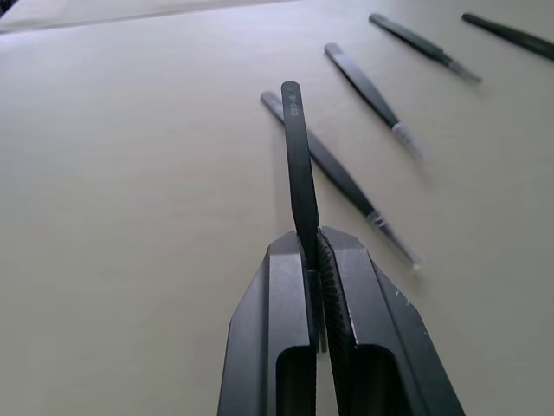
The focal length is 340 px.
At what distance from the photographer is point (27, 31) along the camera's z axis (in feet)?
0.81

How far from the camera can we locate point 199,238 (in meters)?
0.12

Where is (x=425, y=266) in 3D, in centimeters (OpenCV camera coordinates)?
(4.9, 2.0, 11.2)

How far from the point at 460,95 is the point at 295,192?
0.374ft

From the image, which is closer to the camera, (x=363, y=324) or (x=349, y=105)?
(x=363, y=324)

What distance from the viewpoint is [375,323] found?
0.06 meters

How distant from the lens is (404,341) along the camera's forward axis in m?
0.06

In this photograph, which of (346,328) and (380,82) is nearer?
(346,328)

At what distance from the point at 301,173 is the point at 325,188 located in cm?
1.9

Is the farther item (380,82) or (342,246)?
(380,82)

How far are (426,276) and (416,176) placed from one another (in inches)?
1.81

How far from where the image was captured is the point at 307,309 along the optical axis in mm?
65

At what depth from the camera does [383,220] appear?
125mm

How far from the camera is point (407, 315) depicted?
6.5 cm

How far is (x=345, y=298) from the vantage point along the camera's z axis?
67 millimetres

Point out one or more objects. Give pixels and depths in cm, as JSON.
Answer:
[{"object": "tweezers", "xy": [295, 147], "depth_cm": 13.1}]

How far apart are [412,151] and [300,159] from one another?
0.181 feet

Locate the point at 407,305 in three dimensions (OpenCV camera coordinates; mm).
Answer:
(26, 20, 67)
